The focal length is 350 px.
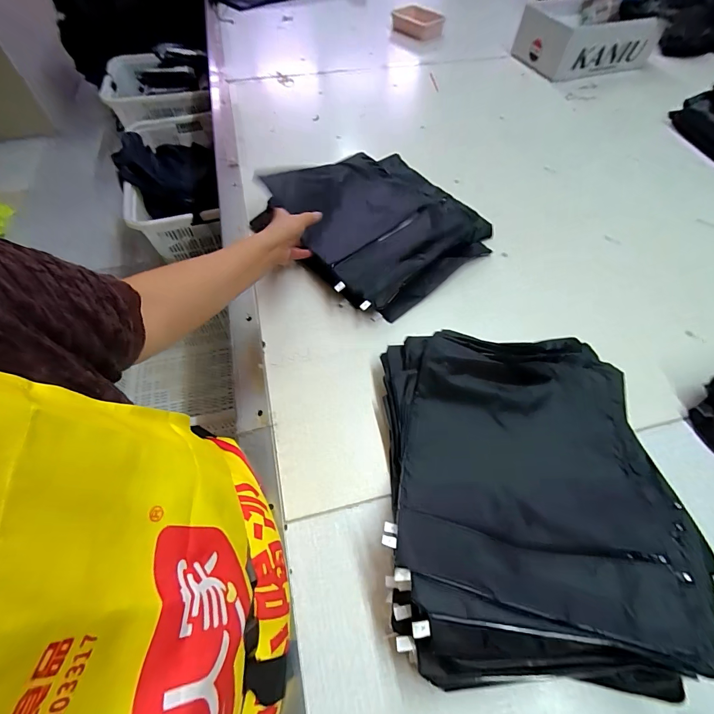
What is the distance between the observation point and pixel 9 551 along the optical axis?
0.448 feet

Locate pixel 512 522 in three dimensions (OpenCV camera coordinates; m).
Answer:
(0.173, 0.184, 0.387)

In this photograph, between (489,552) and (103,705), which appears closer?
(103,705)

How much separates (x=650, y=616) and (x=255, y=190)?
2.663ft

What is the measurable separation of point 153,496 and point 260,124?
117.8cm

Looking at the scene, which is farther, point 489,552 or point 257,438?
point 257,438

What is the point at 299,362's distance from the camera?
54.4 cm

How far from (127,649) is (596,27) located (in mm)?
1648

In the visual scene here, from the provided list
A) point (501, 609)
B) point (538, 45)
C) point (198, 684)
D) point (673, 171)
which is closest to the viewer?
point (198, 684)

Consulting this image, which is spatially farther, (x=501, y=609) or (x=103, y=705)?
(x=501, y=609)

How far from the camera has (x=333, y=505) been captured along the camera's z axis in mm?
438

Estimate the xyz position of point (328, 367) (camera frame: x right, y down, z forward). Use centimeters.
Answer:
(-4.4, 1.6, 53.8)

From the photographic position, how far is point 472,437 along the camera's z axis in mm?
450

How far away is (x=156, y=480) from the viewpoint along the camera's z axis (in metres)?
0.21

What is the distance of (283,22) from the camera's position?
1343 millimetres

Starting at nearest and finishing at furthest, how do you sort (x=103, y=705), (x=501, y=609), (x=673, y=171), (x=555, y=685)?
(x=103, y=705) → (x=501, y=609) → (x=555, y=685) → (x=673, y=171)

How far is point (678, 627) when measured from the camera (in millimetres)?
307

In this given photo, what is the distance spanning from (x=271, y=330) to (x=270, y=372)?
0.255ft

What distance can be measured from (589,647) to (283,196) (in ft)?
2.52

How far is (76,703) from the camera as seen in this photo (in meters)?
0.15

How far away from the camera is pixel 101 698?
15.6 cm

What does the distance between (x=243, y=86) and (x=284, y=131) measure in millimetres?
184

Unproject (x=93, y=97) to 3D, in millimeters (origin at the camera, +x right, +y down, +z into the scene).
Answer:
(-1523, -1498, 2010)
